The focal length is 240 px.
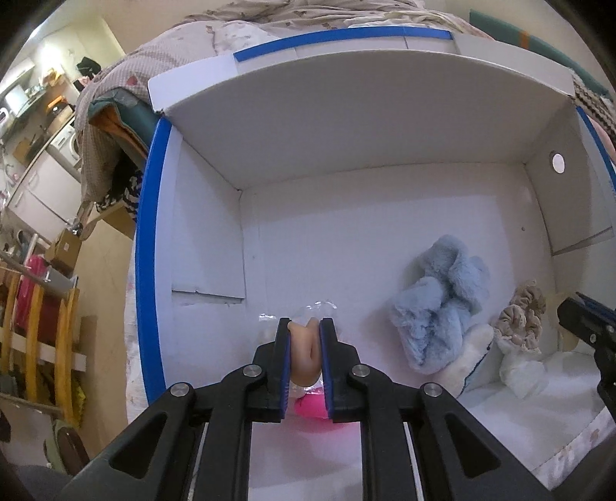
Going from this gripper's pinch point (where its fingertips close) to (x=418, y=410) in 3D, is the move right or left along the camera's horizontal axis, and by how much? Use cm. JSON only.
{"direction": "right", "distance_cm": 3.7}

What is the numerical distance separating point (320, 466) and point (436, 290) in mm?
171

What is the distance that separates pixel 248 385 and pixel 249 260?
0.501ft

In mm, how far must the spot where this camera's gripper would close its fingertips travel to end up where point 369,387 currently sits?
67

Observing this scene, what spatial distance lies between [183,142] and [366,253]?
16.5 cm

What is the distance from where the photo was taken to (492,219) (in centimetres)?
17.1

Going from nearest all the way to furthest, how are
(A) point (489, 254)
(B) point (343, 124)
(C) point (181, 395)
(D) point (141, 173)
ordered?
(C) point (181, 395) < (B) point (343, 124) < (A) point (489, 254) < (D) point (141, 173)

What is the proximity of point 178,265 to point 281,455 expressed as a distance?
17.6 cm

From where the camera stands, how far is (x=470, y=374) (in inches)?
4.81

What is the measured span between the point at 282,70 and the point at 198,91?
0.051 meters

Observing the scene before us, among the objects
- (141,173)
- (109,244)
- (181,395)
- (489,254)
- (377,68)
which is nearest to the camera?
(181,395)

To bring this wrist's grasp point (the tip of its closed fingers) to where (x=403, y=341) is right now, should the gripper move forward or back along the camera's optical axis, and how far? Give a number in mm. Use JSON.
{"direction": "forward", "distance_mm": 25}

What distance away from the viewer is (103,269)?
3.509 ft

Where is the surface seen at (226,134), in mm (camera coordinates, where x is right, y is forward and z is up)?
(-55, 144, 90)

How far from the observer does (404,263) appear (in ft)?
0.602

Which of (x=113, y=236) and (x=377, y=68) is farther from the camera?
(x=113, y=236)

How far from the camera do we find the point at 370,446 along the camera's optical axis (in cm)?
4.4

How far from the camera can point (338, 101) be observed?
125mm

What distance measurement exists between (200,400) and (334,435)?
0.464ft

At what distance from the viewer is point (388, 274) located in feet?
0.605

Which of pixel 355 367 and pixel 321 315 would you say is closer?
pixel 355 367

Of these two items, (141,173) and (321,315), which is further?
(141,173)

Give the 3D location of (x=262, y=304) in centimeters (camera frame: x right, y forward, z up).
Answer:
(-3.7, 20.2, -3.7)

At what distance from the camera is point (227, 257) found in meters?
0.186

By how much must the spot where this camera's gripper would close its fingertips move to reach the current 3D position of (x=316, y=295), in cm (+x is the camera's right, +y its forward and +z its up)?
(0.9, 6.3, 0.8)

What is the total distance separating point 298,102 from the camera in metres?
0.124

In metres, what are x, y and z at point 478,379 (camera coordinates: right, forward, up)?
(0.151, 0.147, -0.102)
